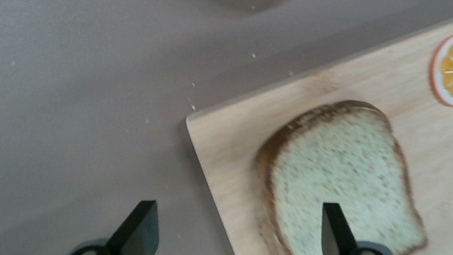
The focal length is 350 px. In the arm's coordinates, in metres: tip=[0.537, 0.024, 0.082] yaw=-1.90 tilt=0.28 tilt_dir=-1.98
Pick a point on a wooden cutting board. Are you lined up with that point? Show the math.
Wooden cutting board: at (245, 132)
Going straight down, the gripper lands at: (216, 161)
Error right in the picture ≈ 0.020 m
Error up in the picture ≈ 0.018 m
Picture right, in the arm's axes = (cos(yaw), sin(yaw)) = (cos(-1.90), sin(-1.90)) = (-0.323, -0.946)
Picture up, in the arm's axes = (-sin(yaw), cos(yaw)) = (0.946, -0.323)
Move = error right × picture right + error up × picture up = 0.020 × (-0.323, -0.946) + 0.018 × (0.946, -0.323) = (0.011, -0.025) m
Goal = tip + move = (0.537, 0.024) + (0.011, -0.025) = (0.548, -0.001) m
Length of the move = √(0.011² + (-0.025)²) = 0.027 m
Lined up (within 0.02 m)? 0.027 ≥ 0.02, so no
